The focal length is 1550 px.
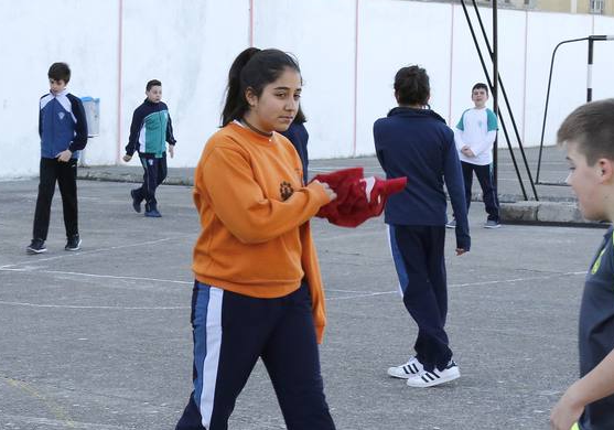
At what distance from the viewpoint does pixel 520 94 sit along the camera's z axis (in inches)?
1624

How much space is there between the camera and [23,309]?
37.5 feet

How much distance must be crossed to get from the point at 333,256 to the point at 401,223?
6.12 m

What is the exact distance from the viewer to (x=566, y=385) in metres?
8.75

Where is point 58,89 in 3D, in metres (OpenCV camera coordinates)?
(-2.48, -1.25, 15.45)

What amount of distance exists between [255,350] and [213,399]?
0.75 feet

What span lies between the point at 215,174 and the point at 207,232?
0.83 ft

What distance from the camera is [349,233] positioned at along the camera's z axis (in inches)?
705

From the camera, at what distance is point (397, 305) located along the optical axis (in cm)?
1194

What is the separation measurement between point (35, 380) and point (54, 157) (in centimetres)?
679

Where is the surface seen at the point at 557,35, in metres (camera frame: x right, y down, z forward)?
(6.81, -4.89, 43.09)

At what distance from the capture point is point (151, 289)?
41.4 feet

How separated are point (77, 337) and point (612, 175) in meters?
6.70

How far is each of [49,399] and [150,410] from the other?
23.7 inches

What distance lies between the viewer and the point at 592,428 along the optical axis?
3.89 meters

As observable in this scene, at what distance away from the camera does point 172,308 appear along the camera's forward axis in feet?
38.0

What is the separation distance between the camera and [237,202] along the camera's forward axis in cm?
516

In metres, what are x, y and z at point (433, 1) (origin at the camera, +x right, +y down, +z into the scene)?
(3.06, -5.17, 38.08)
